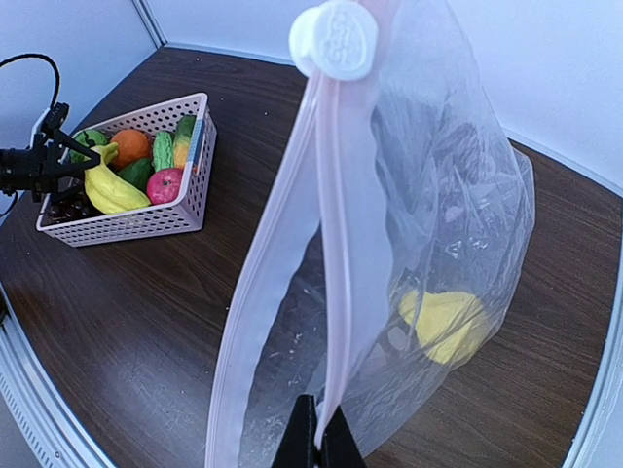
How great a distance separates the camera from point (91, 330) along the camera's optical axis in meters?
0.395

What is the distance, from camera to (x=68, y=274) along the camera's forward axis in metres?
0.446

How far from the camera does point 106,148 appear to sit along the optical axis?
0.441 metres

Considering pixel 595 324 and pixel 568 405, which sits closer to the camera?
pixel 568 405

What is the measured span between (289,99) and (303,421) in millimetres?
545

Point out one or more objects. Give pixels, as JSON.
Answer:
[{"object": "lemon", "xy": [443, 323]}, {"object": "white slider", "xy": [334, 38]}]

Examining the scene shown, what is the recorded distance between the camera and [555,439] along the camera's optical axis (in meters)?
0.255

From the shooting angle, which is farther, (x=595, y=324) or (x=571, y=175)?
(x=571, y=175)

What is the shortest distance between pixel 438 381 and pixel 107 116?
2.670 feet

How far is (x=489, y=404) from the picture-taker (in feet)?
0.958

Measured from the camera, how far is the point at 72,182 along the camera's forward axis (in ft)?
1.494

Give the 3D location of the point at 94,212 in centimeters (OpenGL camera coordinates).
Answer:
(-34.4, 3.1, -43.3)

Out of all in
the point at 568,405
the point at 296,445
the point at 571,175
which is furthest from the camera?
the point at 571,175

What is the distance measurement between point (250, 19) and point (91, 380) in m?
0.700

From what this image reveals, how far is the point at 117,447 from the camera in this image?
313 mm

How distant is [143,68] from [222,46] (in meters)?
0.226

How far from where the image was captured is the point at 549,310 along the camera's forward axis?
0.325 m

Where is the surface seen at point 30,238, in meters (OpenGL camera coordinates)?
(-0.587, -0.013, -0.501)
